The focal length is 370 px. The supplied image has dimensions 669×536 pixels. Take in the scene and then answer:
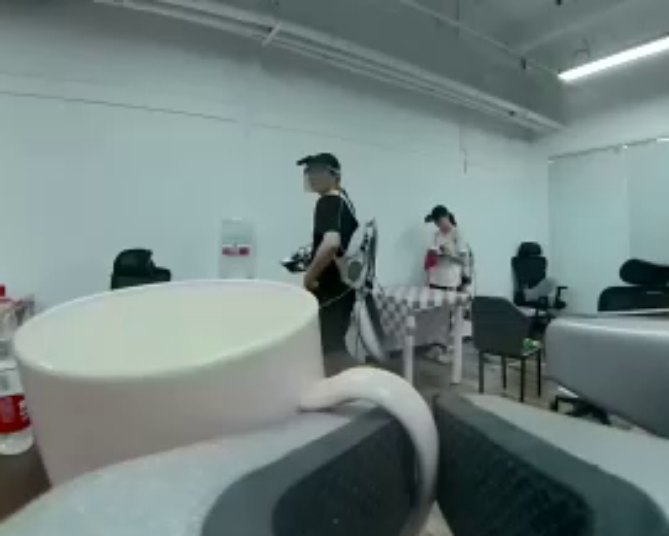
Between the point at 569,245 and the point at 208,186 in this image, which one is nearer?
the point at 208,186

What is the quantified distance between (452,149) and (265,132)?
2.06 m

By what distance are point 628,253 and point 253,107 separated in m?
4.12

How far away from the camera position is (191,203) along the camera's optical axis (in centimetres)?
275.3

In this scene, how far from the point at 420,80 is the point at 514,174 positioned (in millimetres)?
2041

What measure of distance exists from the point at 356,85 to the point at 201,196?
5.737ft

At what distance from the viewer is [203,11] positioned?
85.73 inches

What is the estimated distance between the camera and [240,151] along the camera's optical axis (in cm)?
288.0

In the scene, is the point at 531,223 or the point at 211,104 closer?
the point at 211,104

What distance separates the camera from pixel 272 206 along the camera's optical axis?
9.881ft

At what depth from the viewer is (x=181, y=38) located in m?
2.59

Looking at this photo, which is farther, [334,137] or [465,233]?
[465,233]

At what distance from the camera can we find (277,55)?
2929 mm

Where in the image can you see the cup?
(159, 366)

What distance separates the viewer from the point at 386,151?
3438 mm

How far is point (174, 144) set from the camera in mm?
2663

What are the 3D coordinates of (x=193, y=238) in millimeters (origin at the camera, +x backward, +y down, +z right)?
(-2769, -201, -1042)

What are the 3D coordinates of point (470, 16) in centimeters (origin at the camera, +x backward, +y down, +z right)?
(-313.1, -261.4, 132.0)
